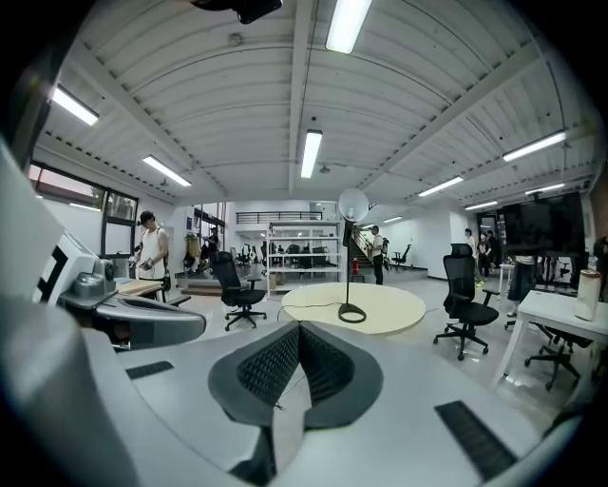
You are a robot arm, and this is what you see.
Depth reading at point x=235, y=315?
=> 2.16 m
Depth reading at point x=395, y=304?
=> 0.83 m
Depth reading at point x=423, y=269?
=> 4.76 m
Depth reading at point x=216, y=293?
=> 3.40 m
